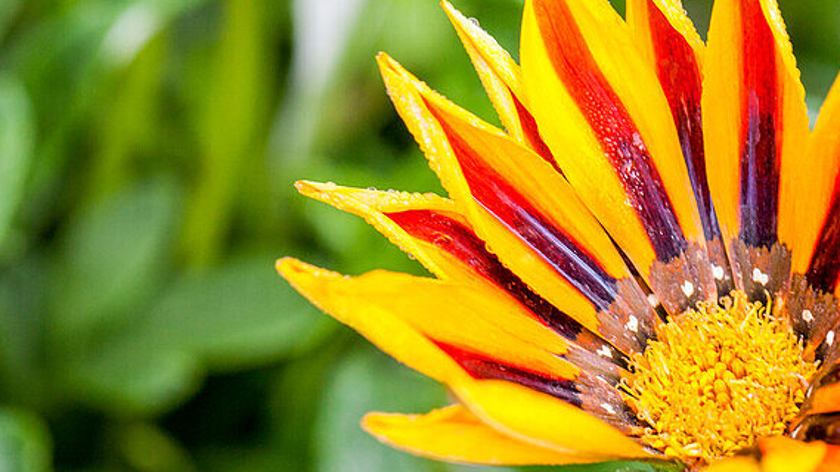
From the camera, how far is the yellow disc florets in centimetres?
22.1 cm.
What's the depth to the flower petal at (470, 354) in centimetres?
20.2 cm.
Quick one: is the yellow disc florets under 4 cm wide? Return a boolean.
True
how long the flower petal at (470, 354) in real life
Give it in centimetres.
3.6 cm.
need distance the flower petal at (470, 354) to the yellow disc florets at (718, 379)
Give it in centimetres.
3.0 cm.
